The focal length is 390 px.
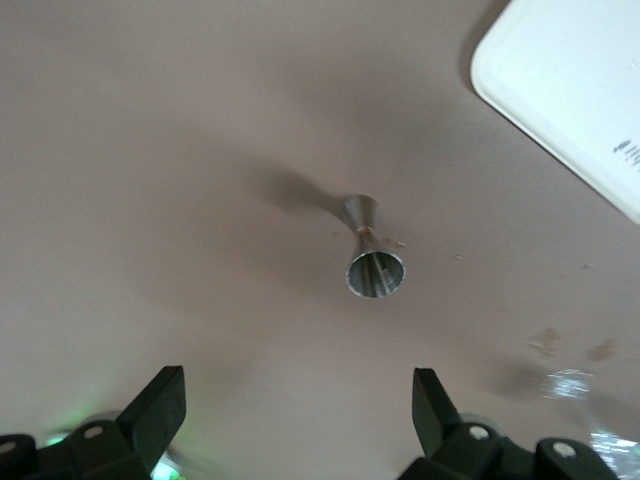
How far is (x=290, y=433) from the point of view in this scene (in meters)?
0.622

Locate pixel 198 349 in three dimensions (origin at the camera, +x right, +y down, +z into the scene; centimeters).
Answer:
(-16.5, 13.9, 51.1)

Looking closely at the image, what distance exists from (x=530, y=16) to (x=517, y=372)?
473 mm

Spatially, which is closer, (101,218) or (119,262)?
(101,218)

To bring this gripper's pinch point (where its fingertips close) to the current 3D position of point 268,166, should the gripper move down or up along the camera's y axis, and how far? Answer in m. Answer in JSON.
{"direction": "up", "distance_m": 0.139}

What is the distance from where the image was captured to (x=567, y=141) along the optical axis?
1.264ft

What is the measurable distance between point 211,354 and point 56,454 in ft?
1.419

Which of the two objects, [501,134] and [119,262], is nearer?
[501,134]

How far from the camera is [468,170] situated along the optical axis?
1.308 ft

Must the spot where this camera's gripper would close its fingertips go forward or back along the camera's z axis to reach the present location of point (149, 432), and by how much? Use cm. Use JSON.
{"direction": "back", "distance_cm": 4.2}

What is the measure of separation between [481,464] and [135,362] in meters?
0.527

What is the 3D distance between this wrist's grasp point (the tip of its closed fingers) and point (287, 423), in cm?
49.6

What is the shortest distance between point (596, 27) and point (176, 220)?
43.1 cm

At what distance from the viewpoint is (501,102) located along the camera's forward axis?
36.1 cm

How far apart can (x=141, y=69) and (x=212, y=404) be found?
45.8 centimetres

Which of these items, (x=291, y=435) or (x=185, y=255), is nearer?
(x=185, y=255)

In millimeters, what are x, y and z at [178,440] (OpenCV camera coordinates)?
(-232, 315, 617)

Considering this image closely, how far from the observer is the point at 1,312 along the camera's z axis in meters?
0.461

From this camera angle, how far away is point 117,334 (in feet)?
1.608

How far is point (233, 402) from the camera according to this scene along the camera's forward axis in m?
0.573

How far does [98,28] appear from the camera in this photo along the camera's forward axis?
1.028 ft

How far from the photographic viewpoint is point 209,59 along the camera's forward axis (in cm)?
33.0

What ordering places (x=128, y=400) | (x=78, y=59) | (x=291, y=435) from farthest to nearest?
(x=291, y=435) → (x=128, y=400) → (x=78, y=59)

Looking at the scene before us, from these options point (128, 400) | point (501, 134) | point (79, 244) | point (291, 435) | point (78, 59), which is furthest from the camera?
point (291, 435)

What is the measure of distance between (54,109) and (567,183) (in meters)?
0.511

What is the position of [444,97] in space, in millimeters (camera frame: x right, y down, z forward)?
(113, -136, 359)

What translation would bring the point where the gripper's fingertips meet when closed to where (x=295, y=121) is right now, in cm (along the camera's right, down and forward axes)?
(-1.6, -17.7, 19.8)
